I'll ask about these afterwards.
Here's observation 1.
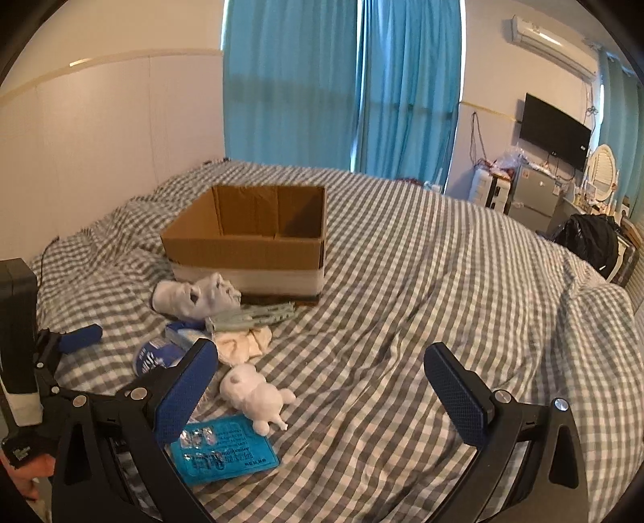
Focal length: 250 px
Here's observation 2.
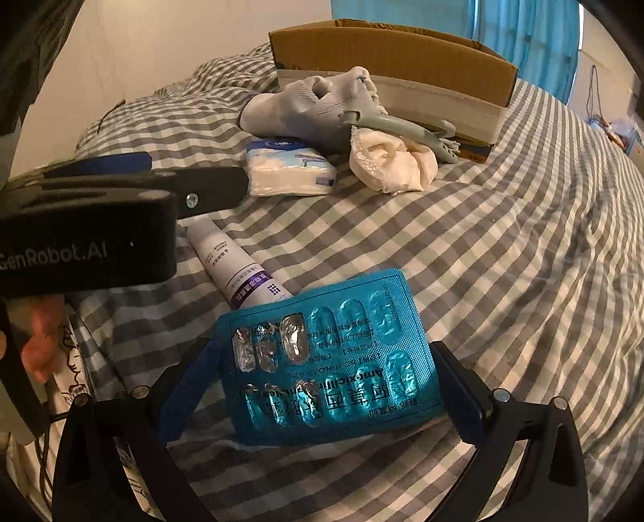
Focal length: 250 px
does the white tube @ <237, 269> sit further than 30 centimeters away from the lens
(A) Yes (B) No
(B) No
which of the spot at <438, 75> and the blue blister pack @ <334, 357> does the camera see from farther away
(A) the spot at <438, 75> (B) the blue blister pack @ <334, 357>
(A) the spot at <438, 75>
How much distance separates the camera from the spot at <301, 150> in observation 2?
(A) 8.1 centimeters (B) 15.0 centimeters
(B) 15.0 centimeters
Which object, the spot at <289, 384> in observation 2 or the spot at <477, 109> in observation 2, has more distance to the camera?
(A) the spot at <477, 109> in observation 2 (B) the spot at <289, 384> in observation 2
(A) the spot at <477, 109> in observation 2
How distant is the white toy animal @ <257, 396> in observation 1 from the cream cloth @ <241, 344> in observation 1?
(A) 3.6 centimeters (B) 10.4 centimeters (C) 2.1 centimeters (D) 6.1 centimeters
(D) 6.1 centimeters
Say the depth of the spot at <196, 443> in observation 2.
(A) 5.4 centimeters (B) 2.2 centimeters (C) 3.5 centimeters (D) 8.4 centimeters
(D) 8.4 centimeters
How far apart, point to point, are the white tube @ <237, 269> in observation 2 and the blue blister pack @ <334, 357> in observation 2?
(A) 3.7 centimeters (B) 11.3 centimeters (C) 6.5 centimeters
(C) 6.5 centimeters
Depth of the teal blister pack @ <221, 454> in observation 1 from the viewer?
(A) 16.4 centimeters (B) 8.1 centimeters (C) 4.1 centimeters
(A) 16.4 centimeters
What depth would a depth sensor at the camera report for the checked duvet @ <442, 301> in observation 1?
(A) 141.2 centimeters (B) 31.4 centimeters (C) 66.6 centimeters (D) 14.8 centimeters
(B) 31.4 centimeters
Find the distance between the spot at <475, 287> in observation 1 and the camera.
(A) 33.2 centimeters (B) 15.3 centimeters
(A) 33.2 centimeters
